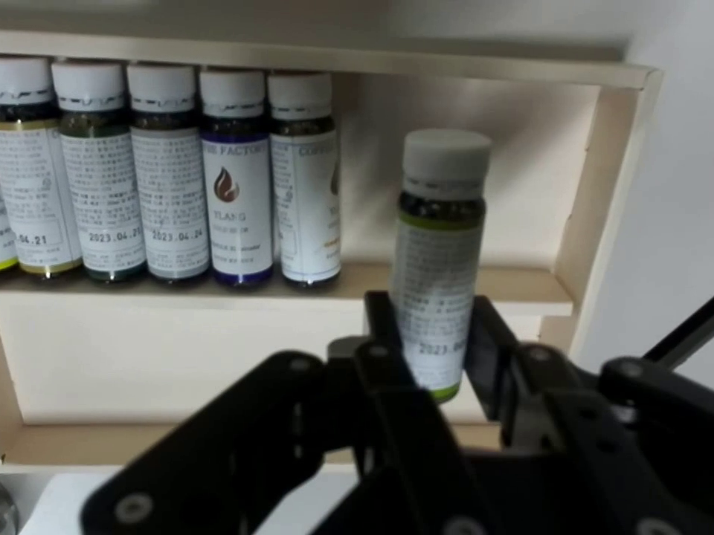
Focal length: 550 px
Q: From where this photo was taken, how far away is pixel (x=489, y=115)?
[A] 4 inches [B] 8 inches
A: [B]
Q: From where this photo was taken, how far away is the white-capped bottle near (x=439, y=245)?
[A] 6 inches [B] 2 inches [C] 9 inches [D] 4 inches
A: [A]
Q: From where this photo was taken, how far away is the slat near (x=97, y=297)?
[A] 8 inches [B] 14 inches
A: [A]
